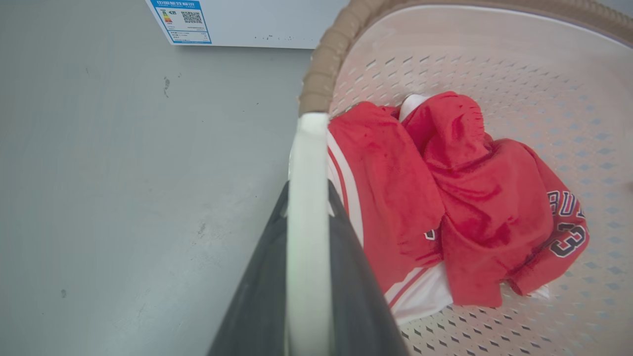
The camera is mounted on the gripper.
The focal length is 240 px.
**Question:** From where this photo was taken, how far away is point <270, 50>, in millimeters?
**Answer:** Around 483mm

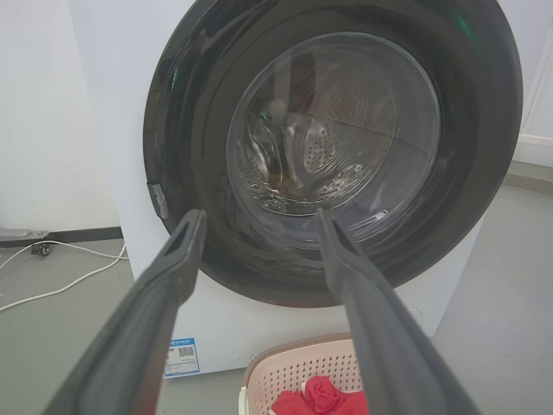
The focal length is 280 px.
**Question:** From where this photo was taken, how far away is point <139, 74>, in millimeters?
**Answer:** Around 311mm

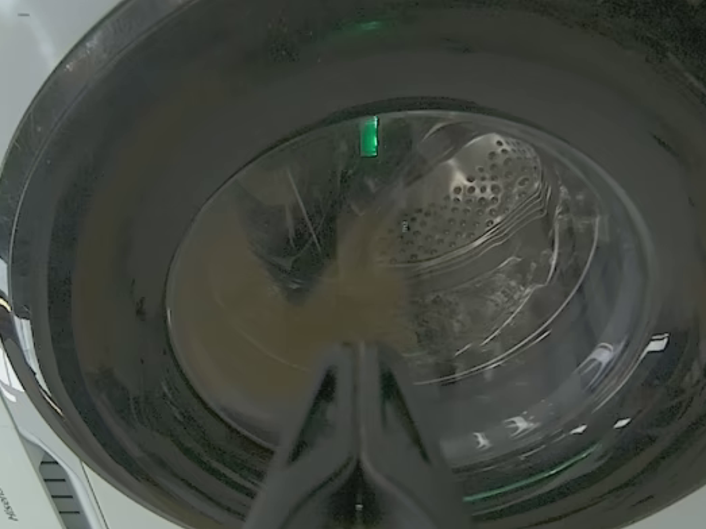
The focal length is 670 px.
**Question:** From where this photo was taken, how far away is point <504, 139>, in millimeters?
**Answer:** Around 346mm

